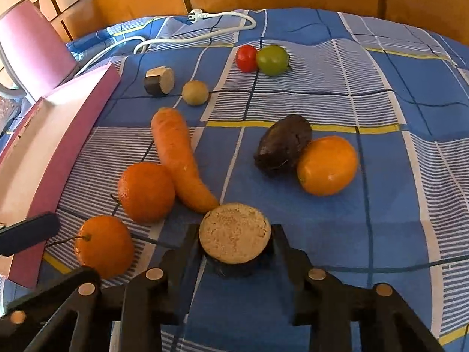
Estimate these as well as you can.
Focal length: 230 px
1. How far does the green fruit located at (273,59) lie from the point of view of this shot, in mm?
~208 mm.
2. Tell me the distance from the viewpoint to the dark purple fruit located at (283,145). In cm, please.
~13.0 cm.
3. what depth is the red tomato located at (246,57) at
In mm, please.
~222 mm.
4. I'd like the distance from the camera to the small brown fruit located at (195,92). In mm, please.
~208 mm.
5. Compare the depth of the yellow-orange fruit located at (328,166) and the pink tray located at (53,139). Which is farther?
The pink tray.
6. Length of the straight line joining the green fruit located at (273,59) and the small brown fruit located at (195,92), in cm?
~8.3 cm.
